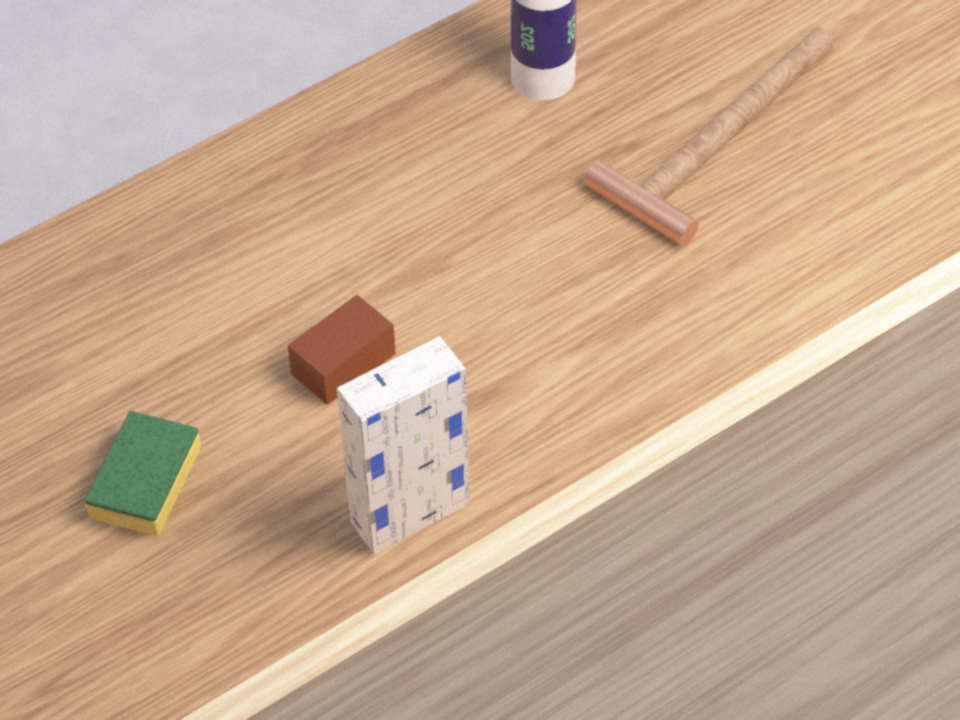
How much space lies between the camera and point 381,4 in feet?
11.90

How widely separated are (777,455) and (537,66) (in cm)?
84.9

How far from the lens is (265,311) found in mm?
2128

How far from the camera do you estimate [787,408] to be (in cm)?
143.5

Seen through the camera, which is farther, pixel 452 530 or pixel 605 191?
pixel 605 191

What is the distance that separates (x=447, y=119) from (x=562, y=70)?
115 millimetres

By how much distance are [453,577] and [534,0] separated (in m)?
0.94

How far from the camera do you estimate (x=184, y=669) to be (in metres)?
1.91

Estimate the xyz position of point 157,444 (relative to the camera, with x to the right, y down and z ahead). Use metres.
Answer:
(-0.264, 0.069, 2.008)

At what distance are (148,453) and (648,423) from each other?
414 mm

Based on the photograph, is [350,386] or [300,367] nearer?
[350,386]

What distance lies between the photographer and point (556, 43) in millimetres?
2222

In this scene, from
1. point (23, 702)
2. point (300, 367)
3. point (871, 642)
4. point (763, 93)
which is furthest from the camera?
point (763, 93)

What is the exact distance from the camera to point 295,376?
81.89 inches

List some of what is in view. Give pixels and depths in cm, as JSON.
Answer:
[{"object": "sponge", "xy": [143, 473], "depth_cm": 199.1}, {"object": "hammer", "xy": [703, 146], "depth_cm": 220.6}]

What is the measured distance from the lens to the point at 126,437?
201.3 cm

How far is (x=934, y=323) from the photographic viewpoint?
1.48 meters

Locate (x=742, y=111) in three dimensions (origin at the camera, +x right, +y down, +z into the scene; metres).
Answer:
(0.239, -0.226, 2.232)
